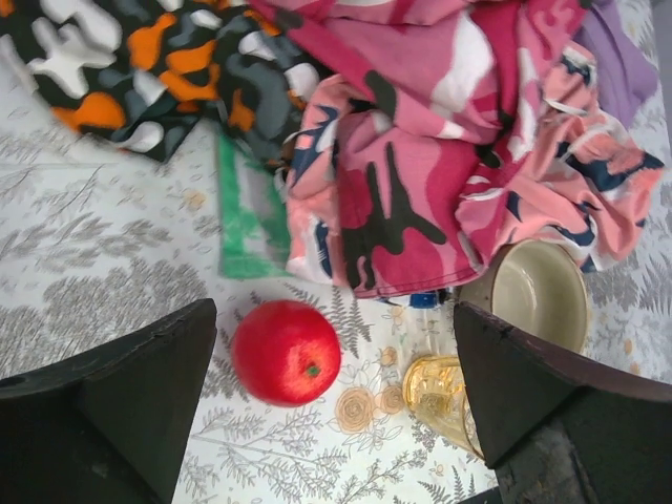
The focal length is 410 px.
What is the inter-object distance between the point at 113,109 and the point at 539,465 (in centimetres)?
31.6

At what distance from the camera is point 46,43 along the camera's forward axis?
10.61 inches

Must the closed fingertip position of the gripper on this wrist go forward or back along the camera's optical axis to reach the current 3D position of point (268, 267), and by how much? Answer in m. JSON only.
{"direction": "forward", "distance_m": 0.197}

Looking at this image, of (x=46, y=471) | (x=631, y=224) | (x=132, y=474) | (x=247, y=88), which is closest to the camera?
(x=46, y=471)

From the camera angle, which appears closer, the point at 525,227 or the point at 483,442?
the point at 483,442

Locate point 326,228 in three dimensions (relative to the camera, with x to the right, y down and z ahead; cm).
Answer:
(-1.0, -2.3, 34.1)

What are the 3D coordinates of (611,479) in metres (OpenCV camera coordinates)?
(0.045, 0.036, 0.066)

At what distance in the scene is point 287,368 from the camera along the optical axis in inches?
10.77

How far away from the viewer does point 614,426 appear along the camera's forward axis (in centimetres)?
6.3

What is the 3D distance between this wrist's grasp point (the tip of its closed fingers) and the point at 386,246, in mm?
191

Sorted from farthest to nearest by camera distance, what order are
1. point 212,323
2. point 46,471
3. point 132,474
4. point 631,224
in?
point 631,224 > point 212,323 > point 132,474 > point 46,471

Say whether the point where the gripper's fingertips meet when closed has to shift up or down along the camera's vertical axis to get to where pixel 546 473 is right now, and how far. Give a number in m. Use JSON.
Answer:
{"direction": "down", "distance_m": 0.025}

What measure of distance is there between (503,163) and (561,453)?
12.13 inches

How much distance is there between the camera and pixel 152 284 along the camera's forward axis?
30.5 cm

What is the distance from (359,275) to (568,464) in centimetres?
27.1

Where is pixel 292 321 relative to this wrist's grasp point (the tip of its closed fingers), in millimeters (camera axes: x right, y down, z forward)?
(-29, 26, 133)

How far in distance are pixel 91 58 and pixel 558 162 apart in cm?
42.7

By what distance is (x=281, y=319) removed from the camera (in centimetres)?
28.4

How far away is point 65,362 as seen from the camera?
0.087 m

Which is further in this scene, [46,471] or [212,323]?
[212,323]

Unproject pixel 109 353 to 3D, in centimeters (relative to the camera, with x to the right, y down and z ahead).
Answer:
(-5.2, 2.2, 9.2)

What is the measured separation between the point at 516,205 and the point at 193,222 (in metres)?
0.285

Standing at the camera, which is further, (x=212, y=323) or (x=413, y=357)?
(x=413, y=357)

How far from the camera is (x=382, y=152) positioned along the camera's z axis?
333 millimetres

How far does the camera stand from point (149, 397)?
0.097 m

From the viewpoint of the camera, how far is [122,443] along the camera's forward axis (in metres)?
0.085

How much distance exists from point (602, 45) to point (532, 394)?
0.557 meters
